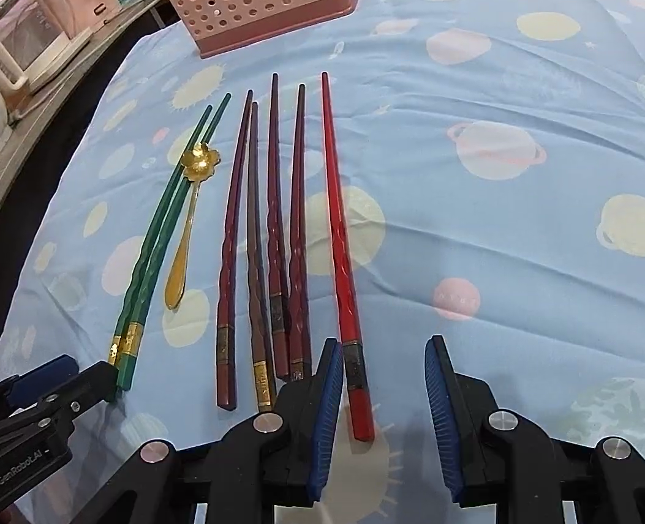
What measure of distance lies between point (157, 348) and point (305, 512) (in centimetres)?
11.8

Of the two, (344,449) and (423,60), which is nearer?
(344,449)

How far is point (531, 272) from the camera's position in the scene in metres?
0.140

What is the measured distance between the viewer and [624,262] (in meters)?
0.125

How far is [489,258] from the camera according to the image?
0.151m

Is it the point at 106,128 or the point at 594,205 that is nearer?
the point at 594,205

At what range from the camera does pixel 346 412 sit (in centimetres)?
14.3

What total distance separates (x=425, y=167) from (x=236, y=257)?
11.1 cm

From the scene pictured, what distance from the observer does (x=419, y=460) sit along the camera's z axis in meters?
0.124

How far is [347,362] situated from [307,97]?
0.189 metres

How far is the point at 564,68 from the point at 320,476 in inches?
10.22

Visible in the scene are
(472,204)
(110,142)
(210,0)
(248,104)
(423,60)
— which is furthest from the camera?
(110,142)

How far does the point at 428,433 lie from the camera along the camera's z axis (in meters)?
0.128

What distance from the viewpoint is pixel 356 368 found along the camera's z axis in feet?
0.486

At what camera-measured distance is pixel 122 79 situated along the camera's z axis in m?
0.474

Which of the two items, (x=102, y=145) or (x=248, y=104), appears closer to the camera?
(x=248, y=104)

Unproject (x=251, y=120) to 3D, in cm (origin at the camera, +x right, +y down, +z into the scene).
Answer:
(-5.4, -10.2, 26.2)

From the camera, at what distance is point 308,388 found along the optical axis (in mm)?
91

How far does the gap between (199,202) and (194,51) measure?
283 mm

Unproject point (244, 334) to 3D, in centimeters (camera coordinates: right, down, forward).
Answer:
(-3.8, 3.5, 17.9)

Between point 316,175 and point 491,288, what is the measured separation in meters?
0.115

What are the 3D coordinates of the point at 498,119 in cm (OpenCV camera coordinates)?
(9.5, -8.0, 18.4)

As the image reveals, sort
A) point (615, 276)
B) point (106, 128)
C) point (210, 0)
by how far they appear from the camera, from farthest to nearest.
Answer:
point (106, 128), point (210, 0), point (615, 276)
